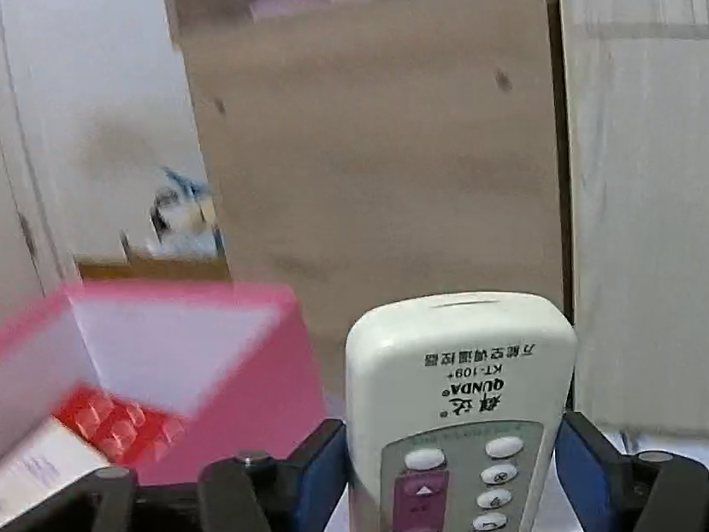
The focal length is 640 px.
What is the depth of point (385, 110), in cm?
65.6
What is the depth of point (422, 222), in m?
0.702
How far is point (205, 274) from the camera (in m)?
0.968
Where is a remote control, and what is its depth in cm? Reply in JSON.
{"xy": [459, 384], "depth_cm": 11.5}
